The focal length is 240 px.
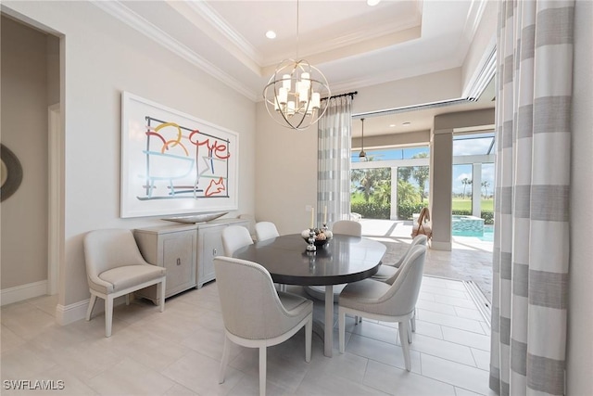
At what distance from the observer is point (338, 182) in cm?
402

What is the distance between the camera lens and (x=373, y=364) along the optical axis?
1.70 metres

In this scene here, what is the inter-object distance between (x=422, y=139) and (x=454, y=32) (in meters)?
4.51

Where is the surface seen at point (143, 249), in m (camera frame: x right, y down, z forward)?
(-1.69, 0.57, 2.61)

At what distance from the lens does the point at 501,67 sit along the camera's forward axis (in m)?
1.49

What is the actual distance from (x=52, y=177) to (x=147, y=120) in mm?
1281

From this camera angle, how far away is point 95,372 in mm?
1606

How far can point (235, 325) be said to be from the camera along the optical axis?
142cm

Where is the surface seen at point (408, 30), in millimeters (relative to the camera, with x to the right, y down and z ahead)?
(1371, -2060, 2910)

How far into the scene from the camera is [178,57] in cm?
312

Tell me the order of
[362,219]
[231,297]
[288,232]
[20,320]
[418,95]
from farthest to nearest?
[362,219] > [288,232] > [418,95] > [20,320] > [231,297]

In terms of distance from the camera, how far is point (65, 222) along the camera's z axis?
214 centimetres

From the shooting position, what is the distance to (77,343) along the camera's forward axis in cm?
189

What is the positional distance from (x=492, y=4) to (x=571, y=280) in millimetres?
2434

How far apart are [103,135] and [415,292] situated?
3137 millimetres

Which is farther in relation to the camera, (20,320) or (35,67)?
(35,67)

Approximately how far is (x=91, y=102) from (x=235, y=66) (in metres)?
1.96

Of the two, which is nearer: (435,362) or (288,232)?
(435,362)

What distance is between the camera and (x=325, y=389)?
148 centimetres

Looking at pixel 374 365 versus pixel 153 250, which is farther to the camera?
pixel 153 250

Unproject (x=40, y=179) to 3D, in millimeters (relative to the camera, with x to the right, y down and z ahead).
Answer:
(-2916, -211, 2697)

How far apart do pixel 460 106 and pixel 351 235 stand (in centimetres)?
364

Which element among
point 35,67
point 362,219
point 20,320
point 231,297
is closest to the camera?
point 231,297
